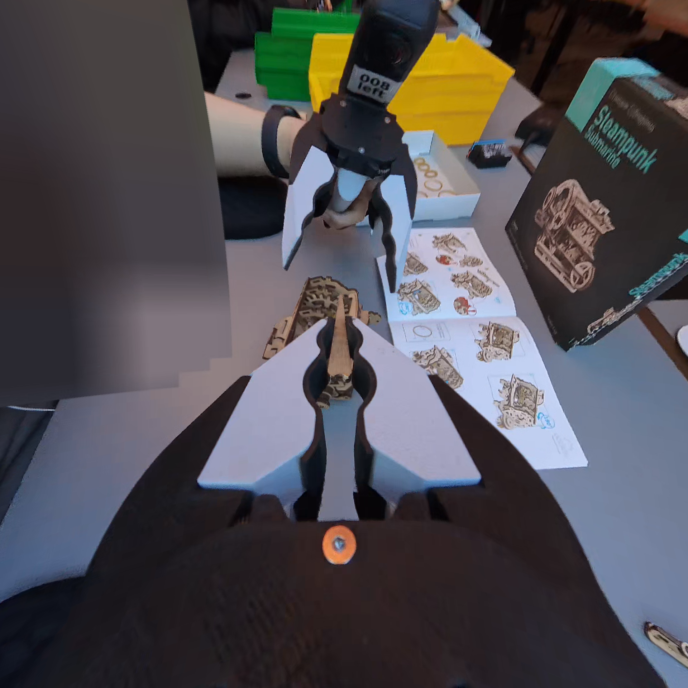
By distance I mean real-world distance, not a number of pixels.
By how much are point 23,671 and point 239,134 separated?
0.447 metres

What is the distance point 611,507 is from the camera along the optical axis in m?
0.219

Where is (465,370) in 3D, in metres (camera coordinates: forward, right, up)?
(0.273, 0.115, -0.025)

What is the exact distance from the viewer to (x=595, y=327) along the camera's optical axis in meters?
0.255

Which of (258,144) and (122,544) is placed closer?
(122,544)

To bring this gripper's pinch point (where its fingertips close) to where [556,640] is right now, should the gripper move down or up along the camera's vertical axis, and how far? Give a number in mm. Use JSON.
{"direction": "down", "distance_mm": 54}

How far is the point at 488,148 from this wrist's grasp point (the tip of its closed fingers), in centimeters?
49.8

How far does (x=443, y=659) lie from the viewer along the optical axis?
0.039 meters

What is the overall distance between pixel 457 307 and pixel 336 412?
17.5 centimetres

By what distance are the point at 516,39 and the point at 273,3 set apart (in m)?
3.833

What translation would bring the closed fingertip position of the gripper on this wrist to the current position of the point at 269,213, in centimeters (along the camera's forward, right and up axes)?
(21.6, -9.4, 15.4)

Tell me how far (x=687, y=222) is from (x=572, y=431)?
16.7 centimetres

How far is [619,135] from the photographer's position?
0.229 metres

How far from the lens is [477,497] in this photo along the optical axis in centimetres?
6.1

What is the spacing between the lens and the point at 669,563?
202 millimetres

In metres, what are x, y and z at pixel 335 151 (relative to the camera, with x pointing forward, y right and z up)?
(0.246, -0.007, 0.165)

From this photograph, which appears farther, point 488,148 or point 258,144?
point 488,148

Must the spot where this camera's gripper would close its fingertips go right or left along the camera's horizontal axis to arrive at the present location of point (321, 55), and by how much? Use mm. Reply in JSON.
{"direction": "left", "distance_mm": 39}

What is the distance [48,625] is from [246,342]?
0.706 feet

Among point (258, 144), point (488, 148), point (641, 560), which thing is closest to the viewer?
point (641, 560)

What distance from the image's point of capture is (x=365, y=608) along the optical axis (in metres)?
0.043

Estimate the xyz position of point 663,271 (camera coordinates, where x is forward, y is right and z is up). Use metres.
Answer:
(0.200, 0.221, 0.050)

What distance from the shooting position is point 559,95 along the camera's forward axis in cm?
256.3

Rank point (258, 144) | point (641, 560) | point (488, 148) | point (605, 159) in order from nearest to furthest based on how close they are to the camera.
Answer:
1. point (641, 560)
2. point (605, 159)
3. point (258, 144)
4. point (488, 148)

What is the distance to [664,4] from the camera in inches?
53.72

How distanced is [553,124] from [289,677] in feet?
2.465

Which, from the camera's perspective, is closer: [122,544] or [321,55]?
[122,544]
